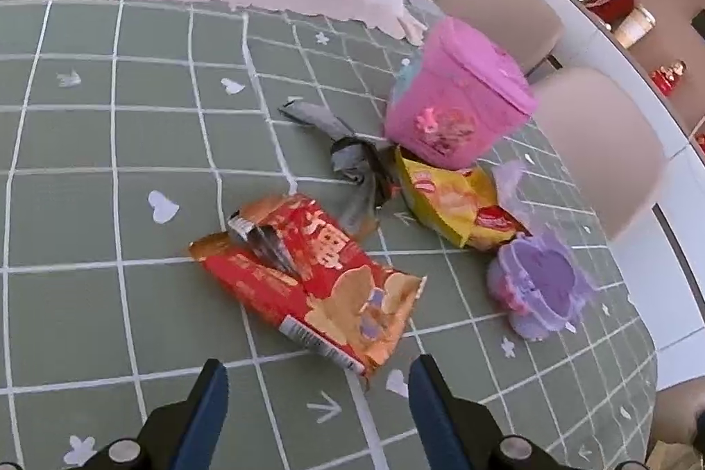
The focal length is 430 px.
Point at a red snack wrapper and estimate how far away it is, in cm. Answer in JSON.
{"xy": [313, 281], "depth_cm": 19.0}
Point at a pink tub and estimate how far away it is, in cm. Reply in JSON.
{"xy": [459, 103], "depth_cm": 26.8}
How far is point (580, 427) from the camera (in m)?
0.271
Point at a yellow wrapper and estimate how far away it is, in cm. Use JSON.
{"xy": [451, 205], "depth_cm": 28.2}
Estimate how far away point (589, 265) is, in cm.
40.4
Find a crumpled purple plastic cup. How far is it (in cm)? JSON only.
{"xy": [538, 285], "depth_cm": 27.2}
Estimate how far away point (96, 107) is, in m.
0.210
